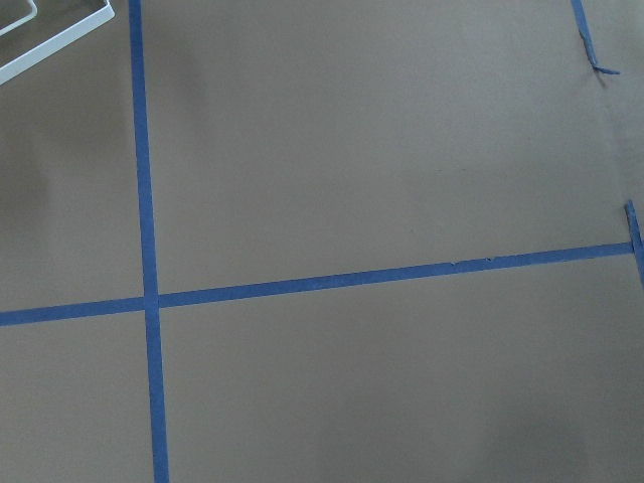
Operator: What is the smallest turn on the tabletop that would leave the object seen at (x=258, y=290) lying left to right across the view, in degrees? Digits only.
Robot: 7
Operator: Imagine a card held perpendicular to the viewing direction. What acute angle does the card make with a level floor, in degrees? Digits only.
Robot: 13
